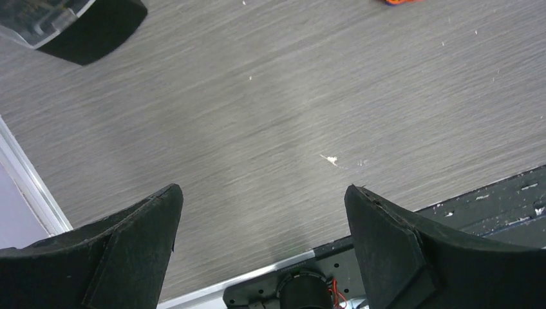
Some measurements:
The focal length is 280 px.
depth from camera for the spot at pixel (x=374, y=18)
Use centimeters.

Roughly 28.2 centimeters from the viewpoint.

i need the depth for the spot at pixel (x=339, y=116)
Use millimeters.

The depth is 306 millimeters.

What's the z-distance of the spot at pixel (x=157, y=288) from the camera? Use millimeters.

About 113 millimeters.

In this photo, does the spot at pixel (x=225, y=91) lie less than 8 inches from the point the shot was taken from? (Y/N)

N

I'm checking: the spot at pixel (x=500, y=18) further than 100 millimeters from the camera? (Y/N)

Y

